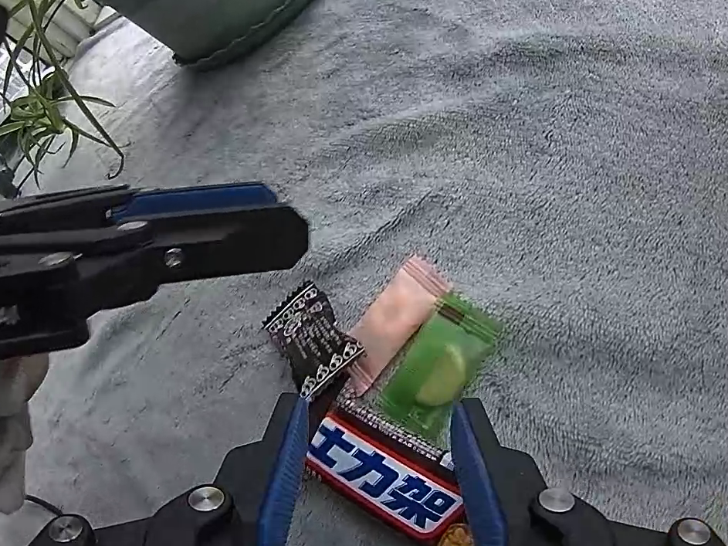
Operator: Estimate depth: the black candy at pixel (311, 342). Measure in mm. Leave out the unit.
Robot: 168
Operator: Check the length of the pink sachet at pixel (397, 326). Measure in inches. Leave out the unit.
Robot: 1.8
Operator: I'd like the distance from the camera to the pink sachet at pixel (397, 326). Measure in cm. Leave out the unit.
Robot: 15.9
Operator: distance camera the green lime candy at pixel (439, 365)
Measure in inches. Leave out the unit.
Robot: 5.8
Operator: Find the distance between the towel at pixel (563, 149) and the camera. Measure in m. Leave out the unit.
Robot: 0.156
